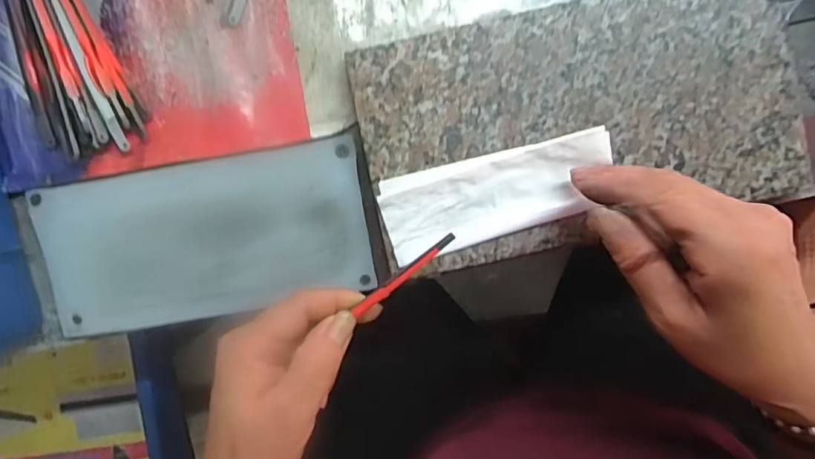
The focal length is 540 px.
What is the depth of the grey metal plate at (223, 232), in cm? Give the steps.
Endpoints: (46, 270), (376, 207)
Real size ~ 20.4 cm
Apparent size = sqrt((376 - 46)**2 + (270 - 207)**2) = 336 px
Distance from the camera = focal length * real size / apparent size = 540 * 20.4 / 336 = 32.8 cm
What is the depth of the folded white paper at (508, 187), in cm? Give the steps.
Endpoints: (385, 226), (611, 157)
Real size ~ 13.3 cm
Apparent size = sqrt((611 - 385)**2 + (226 - 157)**2) = 236 px
Distance from the camera = focal length * real size / apparent size = 540 * 13.3 / 236 = 30.4 cm
